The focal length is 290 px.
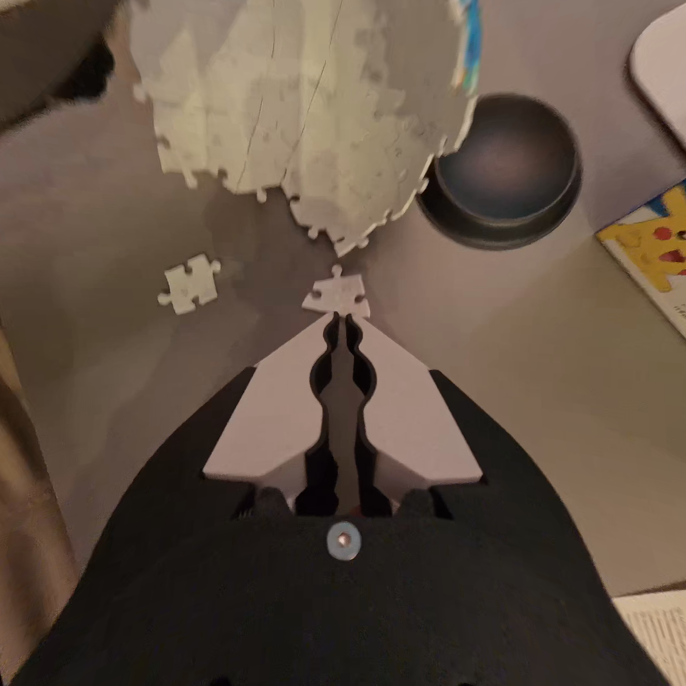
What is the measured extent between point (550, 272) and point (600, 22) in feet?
0.498

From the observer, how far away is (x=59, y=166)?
189 millimetres

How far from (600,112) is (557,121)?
0.037m

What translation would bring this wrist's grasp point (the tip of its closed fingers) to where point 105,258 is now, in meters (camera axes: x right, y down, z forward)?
(-0.149, -0.038, 0.028)

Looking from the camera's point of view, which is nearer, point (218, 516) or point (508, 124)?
point (218, 516)

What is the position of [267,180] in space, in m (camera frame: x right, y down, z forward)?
(-0.045, -0.095, 0.169)

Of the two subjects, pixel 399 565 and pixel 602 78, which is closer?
pixel 399 565

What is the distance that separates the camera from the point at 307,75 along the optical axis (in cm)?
14.5

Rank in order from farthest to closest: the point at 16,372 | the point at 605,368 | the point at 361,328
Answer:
the point at 16,372, the point at 605,368, the point at 361,328

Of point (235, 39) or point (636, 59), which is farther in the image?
point (636, 59)

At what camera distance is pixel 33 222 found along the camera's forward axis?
7.37 inches

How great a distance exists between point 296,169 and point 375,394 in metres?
0.148

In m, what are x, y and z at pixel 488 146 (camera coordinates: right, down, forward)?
(0.078, -0.105, 0.154)

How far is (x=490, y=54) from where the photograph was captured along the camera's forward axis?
171 mm

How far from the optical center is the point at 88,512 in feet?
0.549

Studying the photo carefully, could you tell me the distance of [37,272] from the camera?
184 millimetres

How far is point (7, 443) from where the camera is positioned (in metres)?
0.179

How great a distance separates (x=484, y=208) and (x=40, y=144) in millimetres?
286

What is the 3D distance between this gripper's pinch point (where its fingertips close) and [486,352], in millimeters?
80

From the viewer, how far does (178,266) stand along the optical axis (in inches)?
6.95

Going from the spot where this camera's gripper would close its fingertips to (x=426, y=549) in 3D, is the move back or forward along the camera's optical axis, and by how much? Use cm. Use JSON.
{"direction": "back", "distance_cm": 10.4}

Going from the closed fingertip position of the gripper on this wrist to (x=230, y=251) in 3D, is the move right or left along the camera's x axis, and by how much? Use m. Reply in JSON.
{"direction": "left", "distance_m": 0.069}

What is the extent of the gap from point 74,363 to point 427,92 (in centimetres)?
23.9

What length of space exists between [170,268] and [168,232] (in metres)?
0.023

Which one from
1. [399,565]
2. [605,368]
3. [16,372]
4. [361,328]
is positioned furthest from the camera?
[16,372]

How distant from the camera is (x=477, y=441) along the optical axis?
72 mm

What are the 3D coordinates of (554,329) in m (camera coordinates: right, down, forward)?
(0.114, -0.007, 0.155)
